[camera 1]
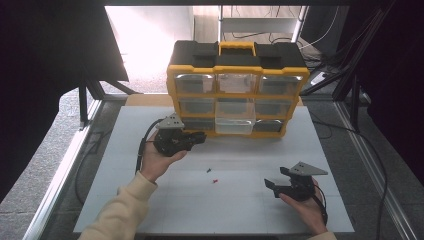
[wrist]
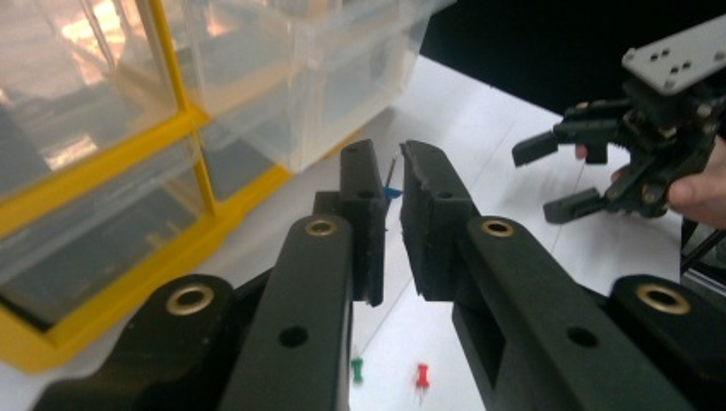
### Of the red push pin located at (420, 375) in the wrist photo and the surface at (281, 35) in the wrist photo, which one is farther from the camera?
Of the pair the surface at (281, 35) in the wrist photo and the red push pin located at (420, 375) in the wrist photo, the one farther out is the red push pin located at (420, 375) in the wrist photo.

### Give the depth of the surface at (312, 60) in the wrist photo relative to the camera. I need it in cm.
From the lens, the surface at (312, 60) in the wrist photo is about 14.1 cm away.

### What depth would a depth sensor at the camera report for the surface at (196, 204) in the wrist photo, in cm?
The distance from the camera to the surface at (196, 204) in the wrist photo is 26.1 cm.

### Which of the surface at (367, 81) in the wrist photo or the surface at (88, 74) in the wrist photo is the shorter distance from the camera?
Looking at the surface at (367, 81) in the wrist photo and the surface at (88, 74) in the wrist photo, the camera sits closer to the surface at (88, 74) in the wrist photo.

